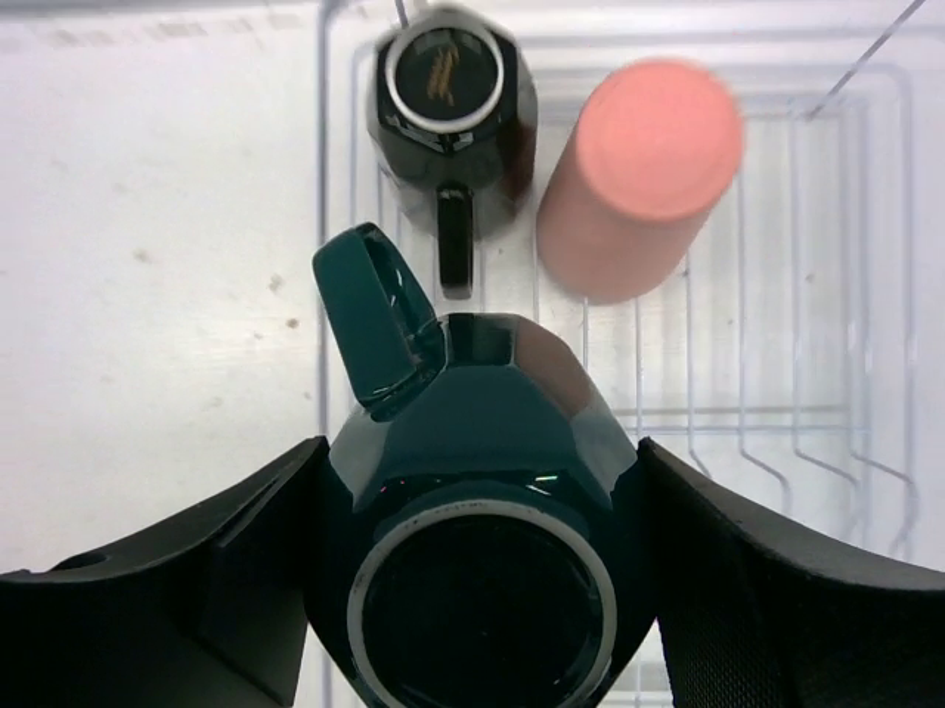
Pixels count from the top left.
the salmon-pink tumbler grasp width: 6cm
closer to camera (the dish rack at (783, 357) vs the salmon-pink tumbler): the salmon-pink tumbler
